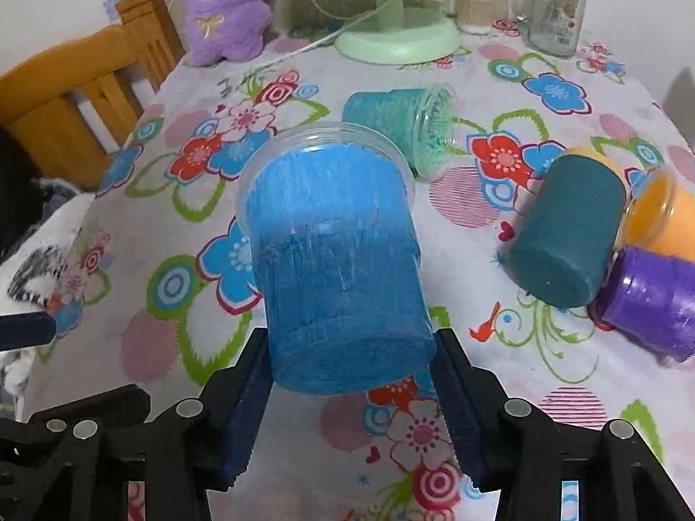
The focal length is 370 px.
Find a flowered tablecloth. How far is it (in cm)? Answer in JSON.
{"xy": [564, 373], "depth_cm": 19.2}
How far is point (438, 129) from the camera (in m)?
0.28
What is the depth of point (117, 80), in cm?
53.0
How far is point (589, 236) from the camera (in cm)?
18.6
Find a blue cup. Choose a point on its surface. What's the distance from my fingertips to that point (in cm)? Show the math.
Where the fingertips would meet: at (356, 344), depth ≈ 12.9 cm
Blue cup: at (336, 266), depth ≈ 10.1 cm
Forward = object depth − fingertip depth = 10.1 − 12.9 = -2.8 cm
Right of the fingertips ≈ -0.6 cm
Down from the fingertips ≈ -3.0 cm
Distance = √(forward² + right² + down²) = √((-2.8)² + (-0.6)² + (-3.0)²) = 4.1 cm
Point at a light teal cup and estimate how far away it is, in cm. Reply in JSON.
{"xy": [404, 124], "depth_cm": 25.0}
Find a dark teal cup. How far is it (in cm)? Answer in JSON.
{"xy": [564, 237], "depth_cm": 18.9}
